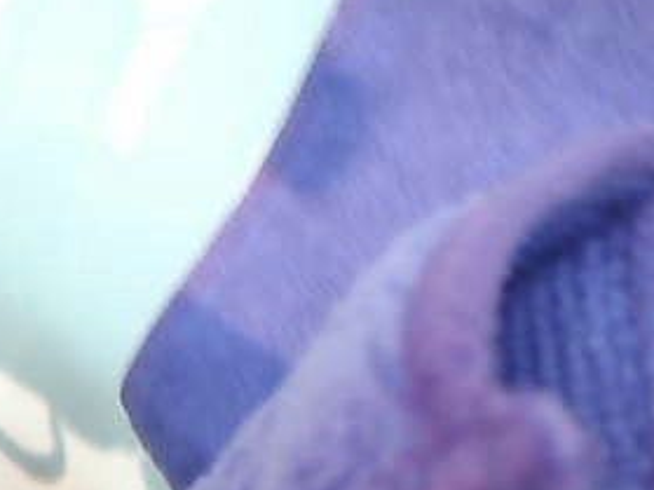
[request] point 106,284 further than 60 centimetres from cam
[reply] No.
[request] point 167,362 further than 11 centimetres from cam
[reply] Yes.
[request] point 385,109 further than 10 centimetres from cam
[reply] Yes.
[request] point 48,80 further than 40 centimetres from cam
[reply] No.
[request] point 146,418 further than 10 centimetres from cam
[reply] Yes.
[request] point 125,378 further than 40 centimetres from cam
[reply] No.
